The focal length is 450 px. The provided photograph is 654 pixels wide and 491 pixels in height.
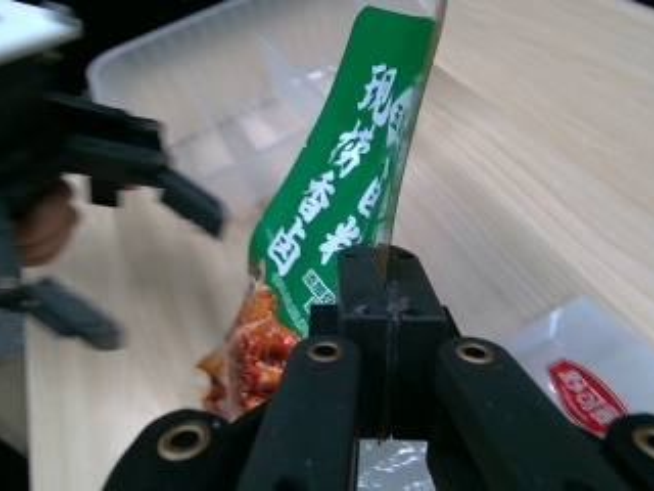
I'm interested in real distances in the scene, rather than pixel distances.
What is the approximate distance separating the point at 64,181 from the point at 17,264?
7.4cm

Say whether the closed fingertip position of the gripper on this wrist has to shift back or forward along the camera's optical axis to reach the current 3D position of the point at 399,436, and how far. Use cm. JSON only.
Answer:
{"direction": "back", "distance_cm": 3.3}

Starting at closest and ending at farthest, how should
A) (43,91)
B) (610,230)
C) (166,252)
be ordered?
(43,91) → (610,230) → (166,252)

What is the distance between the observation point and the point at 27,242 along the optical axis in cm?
22.5

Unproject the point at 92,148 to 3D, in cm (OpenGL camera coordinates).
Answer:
(-11.4, 4.7, -21.6)

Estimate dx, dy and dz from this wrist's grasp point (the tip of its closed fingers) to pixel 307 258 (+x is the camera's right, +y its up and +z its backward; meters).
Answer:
(-0.016, 0.002, -0.054)

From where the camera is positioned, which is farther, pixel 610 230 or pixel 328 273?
pixel 610 230

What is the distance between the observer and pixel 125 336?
0.983ft

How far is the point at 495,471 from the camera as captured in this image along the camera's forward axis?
0.050m

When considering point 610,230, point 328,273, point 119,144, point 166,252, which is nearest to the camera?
point 328,273

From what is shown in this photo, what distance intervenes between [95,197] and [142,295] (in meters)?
0.105

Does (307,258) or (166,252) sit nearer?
(307,258)

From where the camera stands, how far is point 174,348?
0.287m

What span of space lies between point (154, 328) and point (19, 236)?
0.350 ft

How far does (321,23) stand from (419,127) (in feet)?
0.457

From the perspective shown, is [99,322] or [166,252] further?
[166,252]

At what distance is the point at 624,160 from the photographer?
312 mm

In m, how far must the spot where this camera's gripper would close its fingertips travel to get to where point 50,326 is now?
0.143

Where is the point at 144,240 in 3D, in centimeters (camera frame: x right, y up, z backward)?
(-14.5, 0.4, -35.2)

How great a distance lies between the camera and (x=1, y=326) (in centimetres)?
115.7

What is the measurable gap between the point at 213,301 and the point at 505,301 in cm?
18.8

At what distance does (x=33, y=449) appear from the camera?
0.858ft

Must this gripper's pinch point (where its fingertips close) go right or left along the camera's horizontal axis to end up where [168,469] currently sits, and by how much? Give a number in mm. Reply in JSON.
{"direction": "left", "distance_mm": 27}

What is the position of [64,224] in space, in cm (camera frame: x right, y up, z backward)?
(-14.3, 1.2, -24.1)

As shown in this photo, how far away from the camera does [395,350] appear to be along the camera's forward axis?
76mm

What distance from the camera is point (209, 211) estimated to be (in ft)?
0.752

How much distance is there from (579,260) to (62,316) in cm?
27.8
